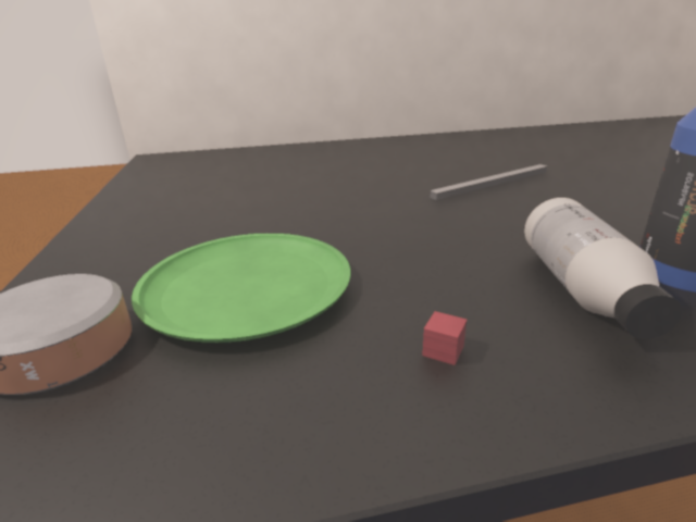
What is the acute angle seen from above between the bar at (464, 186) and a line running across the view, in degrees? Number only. 31
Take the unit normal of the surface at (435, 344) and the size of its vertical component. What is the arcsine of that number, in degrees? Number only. 0
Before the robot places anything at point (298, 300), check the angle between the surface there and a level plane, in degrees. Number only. 0
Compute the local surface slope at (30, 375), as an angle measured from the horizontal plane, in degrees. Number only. 90
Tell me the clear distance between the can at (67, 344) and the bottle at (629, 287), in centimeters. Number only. 29.1
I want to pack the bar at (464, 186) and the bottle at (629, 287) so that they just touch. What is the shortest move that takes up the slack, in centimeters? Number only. 15.8
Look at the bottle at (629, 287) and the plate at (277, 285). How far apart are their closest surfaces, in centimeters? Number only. 14.9
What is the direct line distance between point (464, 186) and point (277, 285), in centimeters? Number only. 29.9
